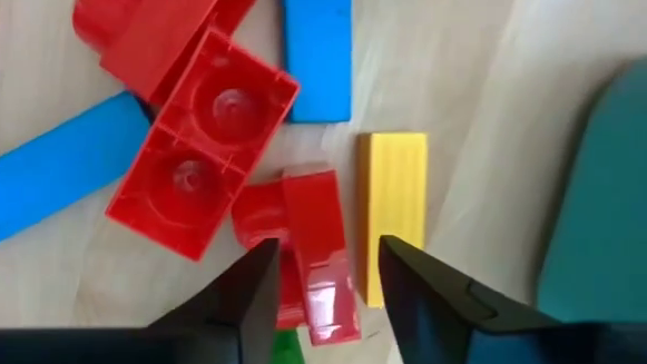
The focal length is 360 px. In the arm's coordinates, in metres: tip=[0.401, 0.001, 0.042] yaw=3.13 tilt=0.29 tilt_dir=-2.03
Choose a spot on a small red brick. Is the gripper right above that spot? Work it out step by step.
Small red brick: at (313, 256)
Spot straight below the gripper: (317, 240)
Gap right in the image ≈ -0.001 m
Gap up in the image ≈ -0.006 m
Image right, in the arm's axes = (cos(yaw), sin(yaw)) = (cos(3.13), sin(3.13)) = (-1.000, 0.012)
Image up, in the arm's axes = (-sin(yaw), cos(yaw)) = (-0.012, -1.000)
Move = gap right · image right + gap up · image up = -0.001 · (-1.000, 0.012) + (-0.006) · (-0.012, -1.000) = (0.001, 0.006) m
New position = tip + move = (0.401, 0.001) + (0.001, 0.006) = (0.402, 0.007) m
Distance to move = √(0.001² + 0.006²) = 0.006 m
Lined up (within 0.02 m)? 0.006 < 0.02, so yes
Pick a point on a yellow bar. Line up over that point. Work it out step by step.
Yellow bar: at (393, 213)
Spot straight below the gripper: (317, 240)
Gap right in the image ≈ 0.037 m
Gap up in the image ≈ 0.004 m
Image right, in the arm's axes = (cos(yaw), sin(yaw)) = (cos(3.13), sin(3.13)) = (-1.000, 0.012)
Image up, in the arm's axes = (-sin(yaw), cos(yaw)) = (-0.012, -1.000)
Move = gap right · image right + gap up · image up = 0.037 · (-1.000, 0.012) + 0.004 · (-0.012, -1.000) = (-0.037, -0.004) m
New position = tip + move = (0.401, 0.001) + (-0.037, -0.004) = (0.364, -0.003) m
Distance to move = √((-0.037)² + (-0.004)²) = 0.037 m
Already lined up (within 0.02 m)? 0.037 ≥ 0.02, so no
